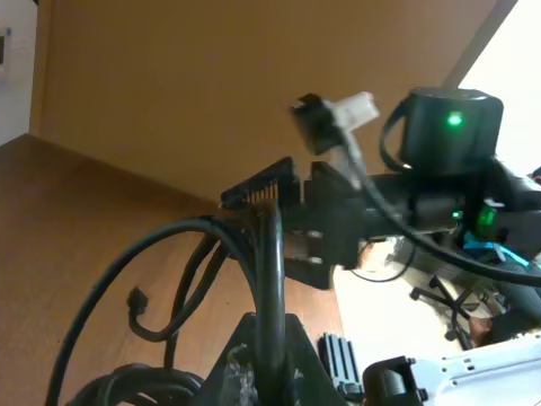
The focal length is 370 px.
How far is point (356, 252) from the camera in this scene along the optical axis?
284mm

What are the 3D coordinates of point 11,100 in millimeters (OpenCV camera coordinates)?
(-552, -218, 784)

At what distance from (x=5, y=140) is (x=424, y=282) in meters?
2.861

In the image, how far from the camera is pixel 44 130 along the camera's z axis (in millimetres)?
899

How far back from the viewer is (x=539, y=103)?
2.446m

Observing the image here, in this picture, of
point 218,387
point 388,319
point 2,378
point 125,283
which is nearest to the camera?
point 218,387

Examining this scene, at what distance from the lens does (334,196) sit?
26.7 centimetres

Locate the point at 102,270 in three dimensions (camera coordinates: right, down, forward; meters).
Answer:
(-0.290, 0.115, 0.632)

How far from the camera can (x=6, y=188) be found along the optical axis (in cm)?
70.7

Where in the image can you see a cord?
[271,281]

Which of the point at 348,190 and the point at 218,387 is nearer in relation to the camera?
the point at 218,387

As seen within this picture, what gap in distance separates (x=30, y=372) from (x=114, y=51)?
2.112 ft

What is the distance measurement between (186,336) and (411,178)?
44.1 cm

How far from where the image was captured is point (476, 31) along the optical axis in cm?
72.7

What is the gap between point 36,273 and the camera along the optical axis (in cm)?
57.5

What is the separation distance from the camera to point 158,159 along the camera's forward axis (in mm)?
916

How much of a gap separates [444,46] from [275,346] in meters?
0.839

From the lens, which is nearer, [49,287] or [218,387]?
[218,387]
